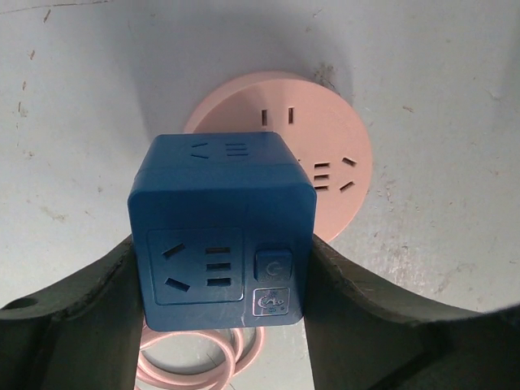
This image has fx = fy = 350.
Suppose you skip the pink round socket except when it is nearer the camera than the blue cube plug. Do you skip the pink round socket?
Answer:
yes
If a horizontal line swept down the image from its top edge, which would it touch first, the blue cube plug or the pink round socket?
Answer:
the pink round socket
